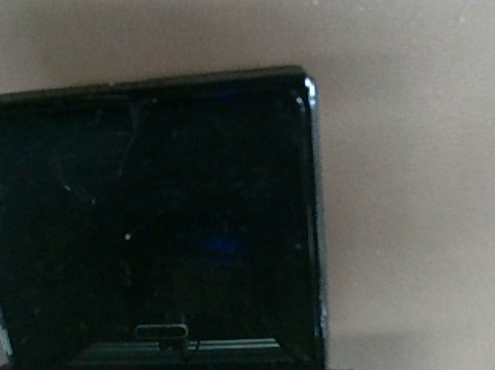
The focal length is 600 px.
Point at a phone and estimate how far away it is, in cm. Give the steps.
Location: (147, 215)
Edges: (1, 332), (323, 301)
Size in the image = sqrt((323 - 1)**2 + (332 - 301)**2) = 323 px
True size ~ 7.1 cm
Distance from the camera = focal length * true size / size in the image = 600 * 7.1 / 323 = 13.2 cm
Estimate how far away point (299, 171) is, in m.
0.120
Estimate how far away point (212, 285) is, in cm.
12.8
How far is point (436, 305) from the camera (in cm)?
14.9
